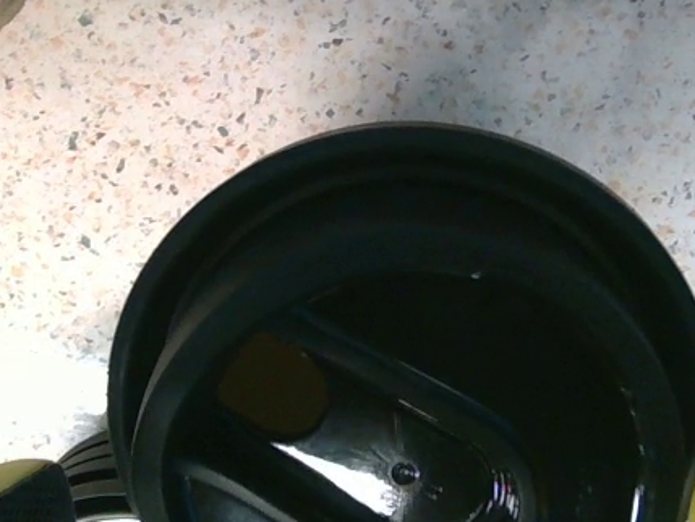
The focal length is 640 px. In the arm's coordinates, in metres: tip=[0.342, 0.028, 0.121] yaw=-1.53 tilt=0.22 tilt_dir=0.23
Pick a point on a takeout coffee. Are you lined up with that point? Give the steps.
Takeout coffee: pixel (407, 394)
Spot straight below the gripper: (377, 490)
Error right in the picture ≈ 0.005 m
Error up in the picture ≈ 0.020 m
Picture right, in the arm's axes = (cos(yaw), sin(yaw)) = (cos(-1.53), sin(-1.53)) = (0.041, -0.999)
Picture up, in the arm's axes = (-sin(yaw), cos(yaw)) = (0.999, 0.041)
Move = error right * picture right + error up * picture up = 0.005 * (0.041, -0.999) + 0.020 * (0.999, 0.041) = (0.020, -0.004) m
New position = tip + move = (0.342, 0.028) + (0.020, -0.004) = (0.362, 0.024) m
Length of the move = sqrt(0.020^2 + (-0.004)^2) = 0.02040 m
Lined up (within 0.02 m)? 0.02040 >= 0.02, so no
